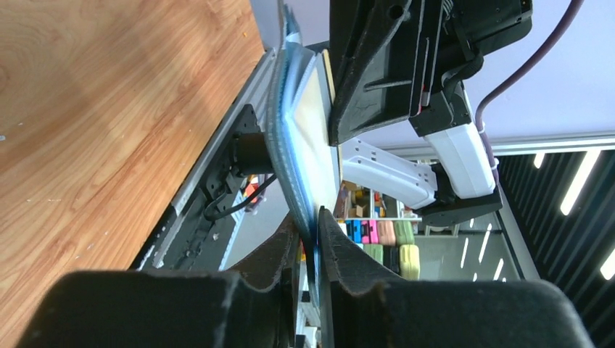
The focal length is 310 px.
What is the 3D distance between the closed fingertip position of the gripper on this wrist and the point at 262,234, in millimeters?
427

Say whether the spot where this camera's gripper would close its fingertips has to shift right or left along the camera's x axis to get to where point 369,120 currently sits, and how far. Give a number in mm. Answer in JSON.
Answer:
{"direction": "right", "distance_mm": 34}

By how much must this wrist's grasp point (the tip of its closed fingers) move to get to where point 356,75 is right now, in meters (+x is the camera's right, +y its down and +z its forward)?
(0.024, -0.070, 0.011)

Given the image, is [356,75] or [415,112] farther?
[415,112]

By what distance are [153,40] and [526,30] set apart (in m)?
0.343

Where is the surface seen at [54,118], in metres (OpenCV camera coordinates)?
(-0.181, -0.041, 0.216)

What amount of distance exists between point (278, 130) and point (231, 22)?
18.27 inches

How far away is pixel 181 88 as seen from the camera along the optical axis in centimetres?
35.8

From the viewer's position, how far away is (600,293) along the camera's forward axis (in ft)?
9.576

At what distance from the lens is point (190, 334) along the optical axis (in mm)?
30

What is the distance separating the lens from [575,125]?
2.259ft

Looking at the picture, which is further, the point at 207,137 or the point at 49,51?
the point at 207,137

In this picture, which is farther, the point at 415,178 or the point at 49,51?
the point at 415,178

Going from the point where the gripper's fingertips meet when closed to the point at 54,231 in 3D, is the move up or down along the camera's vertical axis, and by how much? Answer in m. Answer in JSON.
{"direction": "down", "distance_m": 0.020}

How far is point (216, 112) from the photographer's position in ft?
1.415

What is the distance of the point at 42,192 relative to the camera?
0.678 feet

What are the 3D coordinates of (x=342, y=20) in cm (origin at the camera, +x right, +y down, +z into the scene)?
(1.7, -9.0, 17.9)

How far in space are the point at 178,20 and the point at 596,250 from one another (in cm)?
392.7

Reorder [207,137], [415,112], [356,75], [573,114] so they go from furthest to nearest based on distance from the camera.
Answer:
1. [573,114]
2. [207,137]
3. [415,112]
4. [356,75]

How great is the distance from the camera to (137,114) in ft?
0.955

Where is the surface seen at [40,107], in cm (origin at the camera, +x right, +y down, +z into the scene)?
(-18.3, -4.7, 20.8)

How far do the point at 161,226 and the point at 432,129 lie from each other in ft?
0.972

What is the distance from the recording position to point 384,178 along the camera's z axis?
17.90 inches

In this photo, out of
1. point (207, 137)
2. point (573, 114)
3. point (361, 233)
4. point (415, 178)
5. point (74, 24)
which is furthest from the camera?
point (361, 233)

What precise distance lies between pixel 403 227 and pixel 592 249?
1.884 meters

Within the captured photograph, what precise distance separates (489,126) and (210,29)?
626 mm

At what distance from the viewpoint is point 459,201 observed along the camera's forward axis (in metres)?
0.480
